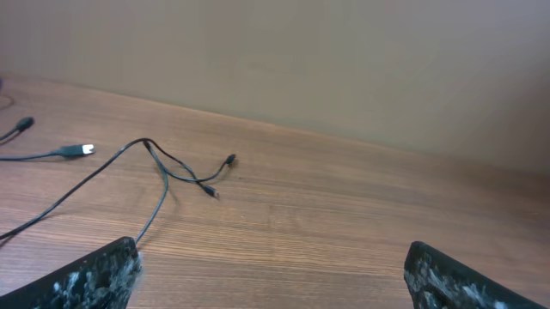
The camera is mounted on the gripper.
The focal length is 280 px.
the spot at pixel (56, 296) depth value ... 0.061 m
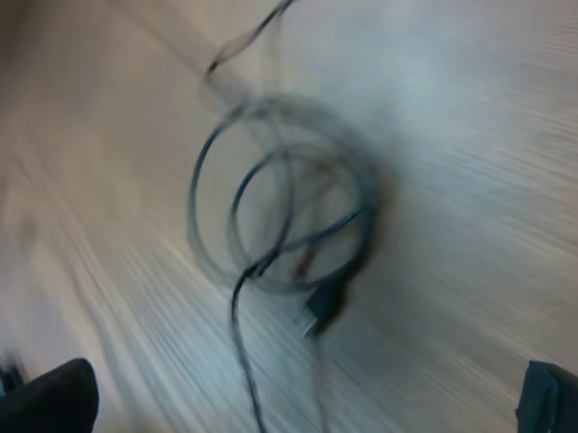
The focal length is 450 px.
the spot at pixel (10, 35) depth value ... 0.675 m
